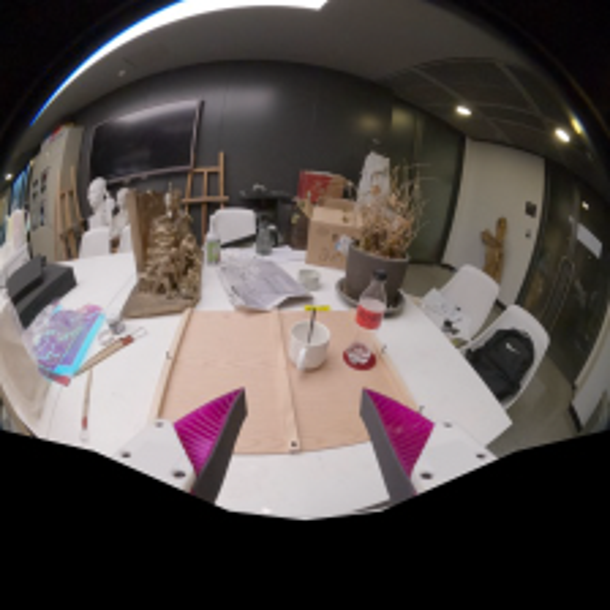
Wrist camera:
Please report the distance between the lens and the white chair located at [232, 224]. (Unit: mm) about 1842 millimeters
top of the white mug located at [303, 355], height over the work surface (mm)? about 91 millimeters
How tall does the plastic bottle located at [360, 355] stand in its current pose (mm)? about 214 millimeters
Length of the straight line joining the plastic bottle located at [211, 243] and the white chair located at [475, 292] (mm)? about 1584 millimeters
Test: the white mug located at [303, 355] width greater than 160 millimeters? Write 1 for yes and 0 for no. 0
